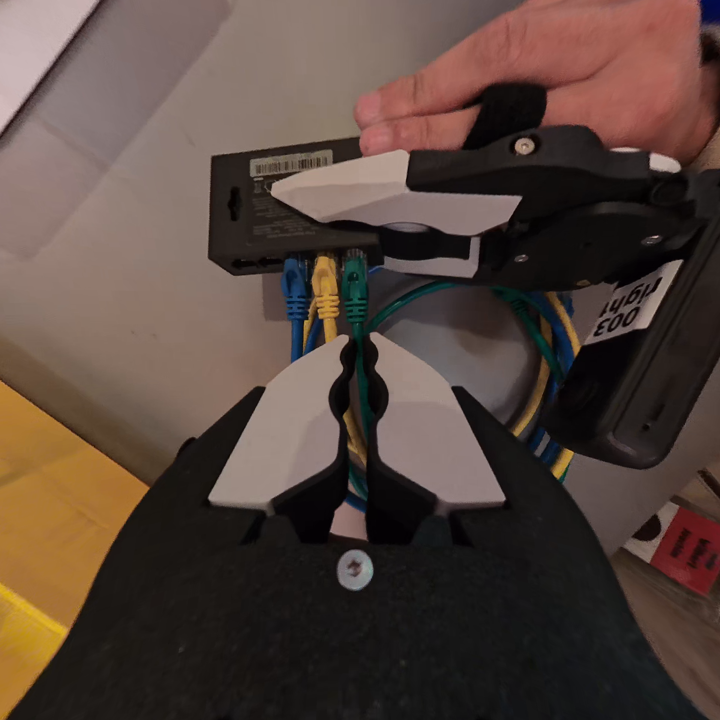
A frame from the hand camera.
1. How long would a straight line from the black switch at column 249, row 218 to the surface at column 160, row 405 be, in cm?
Close to 16.0 centimetres.
2. how far away is the surface at column 508, row 543 from the surface at column 318, row 237
(Unit: cm)
Around 12.7 centimetres, point to point.
3. How far apart are the surface at column 21, row 140 and the surface at column 306, row 182 in real space, point to point, in cm?
My estimate is 23.2 centimetres.
4. Depth to the surface at column 624, row 340, please. (Unit: cm)
About 11.5 centimetres from the camera.
5. Find the distance between the black switch at column 249, row 218 and the camera. (Unit: cm)
Somewhere near 14.1 centimetres.
6. What's farther from the viewpoint: the surface at column 318, row 237 or the surface at column 48, row 504?
The surface at column 48, row 504 is the more distant one.
